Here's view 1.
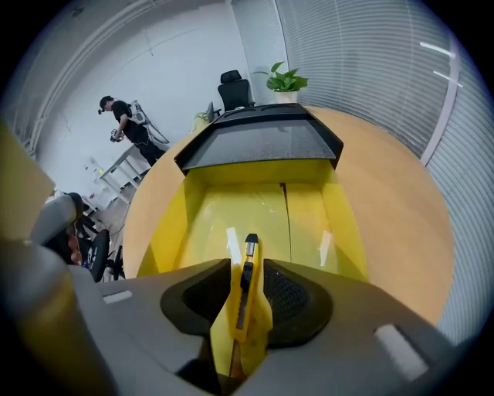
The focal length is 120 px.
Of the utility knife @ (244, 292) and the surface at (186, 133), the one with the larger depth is the surface at (186, 133).
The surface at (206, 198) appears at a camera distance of 182 millimetres.
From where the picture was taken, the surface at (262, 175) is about 157 millimetres away.
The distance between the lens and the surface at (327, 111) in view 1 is 437 millimetres.
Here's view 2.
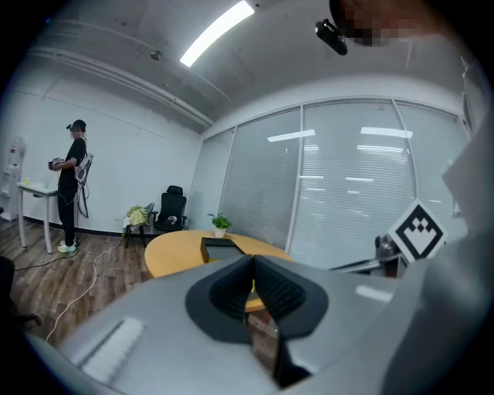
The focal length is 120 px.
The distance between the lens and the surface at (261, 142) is 1429 millimetres.
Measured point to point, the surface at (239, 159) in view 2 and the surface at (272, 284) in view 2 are 1659 millimetres apart.
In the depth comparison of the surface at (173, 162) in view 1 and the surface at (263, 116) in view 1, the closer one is the surface at (263, 116) in view 1.
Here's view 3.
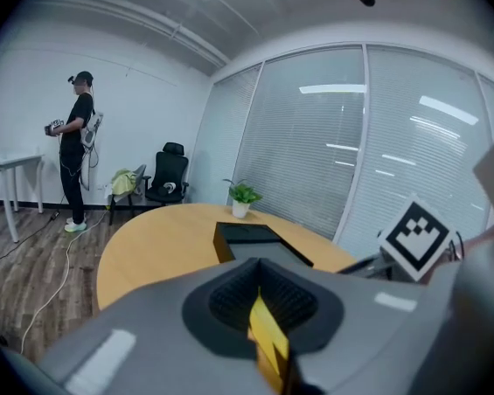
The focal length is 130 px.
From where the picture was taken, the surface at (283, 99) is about 998 millimetres away.
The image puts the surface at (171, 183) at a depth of 1859 millimetres.
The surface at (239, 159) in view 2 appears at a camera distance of 1617 millimetres.
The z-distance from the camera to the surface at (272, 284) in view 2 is 75 millimetres.
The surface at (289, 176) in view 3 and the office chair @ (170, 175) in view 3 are 1775 millimetres apart.
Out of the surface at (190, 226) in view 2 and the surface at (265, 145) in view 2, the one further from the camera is the surface at (190, 226) in view 2.
